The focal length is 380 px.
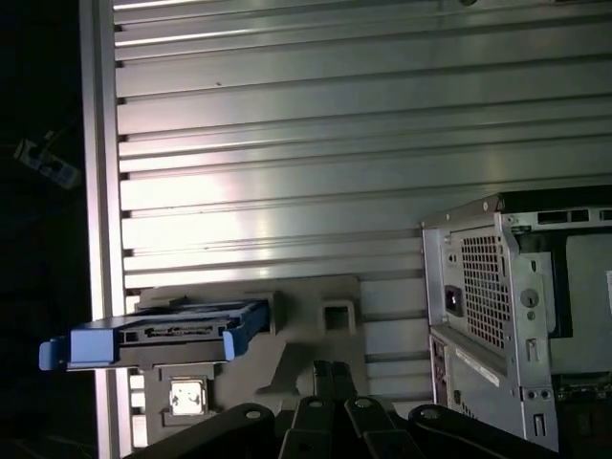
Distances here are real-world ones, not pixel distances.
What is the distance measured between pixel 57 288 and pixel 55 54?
778mm

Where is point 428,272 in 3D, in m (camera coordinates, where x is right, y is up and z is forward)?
(0.116, -0.035, 0.356)

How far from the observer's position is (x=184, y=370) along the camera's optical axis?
357 millimetres

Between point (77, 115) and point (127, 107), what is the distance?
105.6 centimetres

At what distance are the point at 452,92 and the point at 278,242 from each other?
0.751 ft

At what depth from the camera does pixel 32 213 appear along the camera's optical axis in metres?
1.227

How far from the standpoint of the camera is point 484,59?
0.374m

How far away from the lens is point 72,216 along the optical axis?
1223 mm

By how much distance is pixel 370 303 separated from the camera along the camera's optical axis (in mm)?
369

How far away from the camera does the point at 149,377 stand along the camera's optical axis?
36.6 centimetres

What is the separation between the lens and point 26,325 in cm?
121.5

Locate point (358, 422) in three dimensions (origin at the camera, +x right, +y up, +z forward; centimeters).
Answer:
(1.4, -5.2, 10.4)

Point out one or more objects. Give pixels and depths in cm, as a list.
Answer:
- disk (158, 337): 22.2 cm
- grey holder (306, 330): 36.5 cm

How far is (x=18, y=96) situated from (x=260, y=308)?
4.634 feet

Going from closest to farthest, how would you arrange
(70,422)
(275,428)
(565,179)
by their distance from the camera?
(275,428)
(565,179)
(70,422)

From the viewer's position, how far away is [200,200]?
382mm

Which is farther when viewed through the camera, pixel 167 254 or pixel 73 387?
pixel 73 387

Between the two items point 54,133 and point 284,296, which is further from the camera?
point 54,133
